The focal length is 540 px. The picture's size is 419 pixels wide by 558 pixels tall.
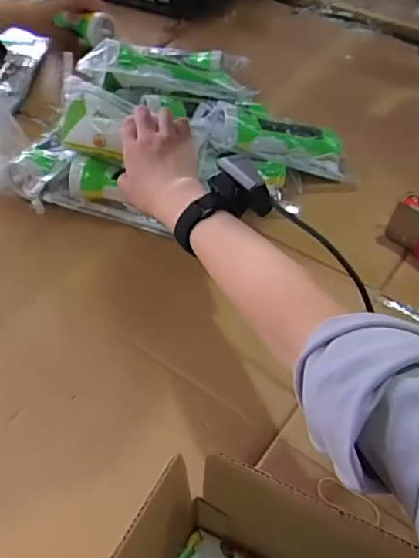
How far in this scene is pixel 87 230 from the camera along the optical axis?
0.636m

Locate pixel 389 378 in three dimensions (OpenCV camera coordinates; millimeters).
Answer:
(98, 56, 299)

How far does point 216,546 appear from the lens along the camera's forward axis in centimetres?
36.2

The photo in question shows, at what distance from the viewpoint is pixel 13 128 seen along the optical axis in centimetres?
71.6

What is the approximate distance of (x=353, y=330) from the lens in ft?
1.077

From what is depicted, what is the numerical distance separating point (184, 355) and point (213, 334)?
37mm

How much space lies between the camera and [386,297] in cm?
60.3

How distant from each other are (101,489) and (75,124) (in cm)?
40.8

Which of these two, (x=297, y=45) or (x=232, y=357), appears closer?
(x=232, y=357)

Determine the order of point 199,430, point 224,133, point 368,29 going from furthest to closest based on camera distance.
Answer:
point 368,29
point 224,133
point 199,430

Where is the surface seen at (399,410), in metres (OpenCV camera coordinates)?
(0.100, 0.070, 0.286)

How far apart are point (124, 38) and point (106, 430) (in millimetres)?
706

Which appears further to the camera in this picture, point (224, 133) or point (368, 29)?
point (368, 29)

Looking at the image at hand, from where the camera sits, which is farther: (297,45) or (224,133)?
(297,45)

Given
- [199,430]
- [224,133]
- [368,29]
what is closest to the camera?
[199,430]

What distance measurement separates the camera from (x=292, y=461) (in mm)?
468

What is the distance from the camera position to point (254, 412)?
50.0 cm

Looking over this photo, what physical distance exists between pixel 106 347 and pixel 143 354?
0.131 ft

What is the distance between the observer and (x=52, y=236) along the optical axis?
0.628 metres

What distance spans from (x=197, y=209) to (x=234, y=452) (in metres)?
0.221

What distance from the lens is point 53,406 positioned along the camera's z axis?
1.617 feet

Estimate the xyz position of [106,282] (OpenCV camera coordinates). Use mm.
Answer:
(-114, 6, 592)

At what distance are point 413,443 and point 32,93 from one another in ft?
2.486
